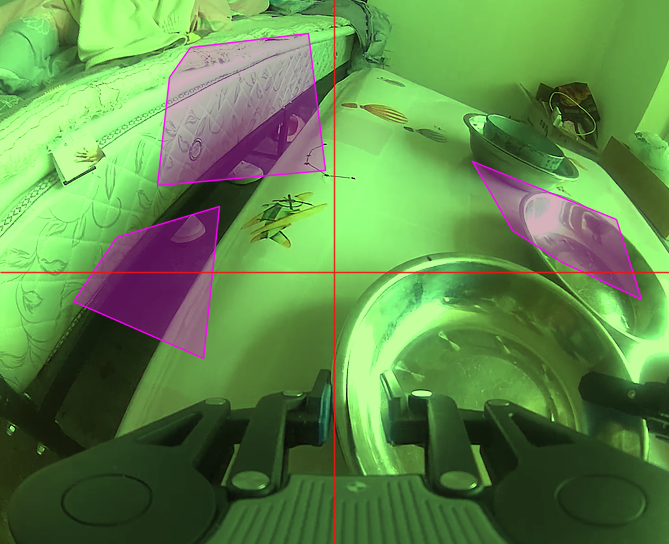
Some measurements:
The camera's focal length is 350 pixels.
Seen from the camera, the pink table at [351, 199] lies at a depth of two hundred ninety-five millimetres.
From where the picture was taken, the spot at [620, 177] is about seven hundred ninety-seven millimetres away.
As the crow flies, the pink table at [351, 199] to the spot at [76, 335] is four hundred eight millimetres.
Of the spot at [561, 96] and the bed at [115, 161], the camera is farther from the spot at [561, 96].
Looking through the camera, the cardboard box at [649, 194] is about six hundred eighty-six millimetres away.
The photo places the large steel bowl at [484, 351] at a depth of one hundred eighty-nine millimetres.
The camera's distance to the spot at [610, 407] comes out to one hundred forty millimetres.
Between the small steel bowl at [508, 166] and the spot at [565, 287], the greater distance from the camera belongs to the small steel bowl at [508, 166].
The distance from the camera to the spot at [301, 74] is one thousand twenty-seven millimetres.
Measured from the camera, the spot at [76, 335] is three hundred eighty-three millimetres away.
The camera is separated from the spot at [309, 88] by one thousand one hundred seventy-two millimetres.
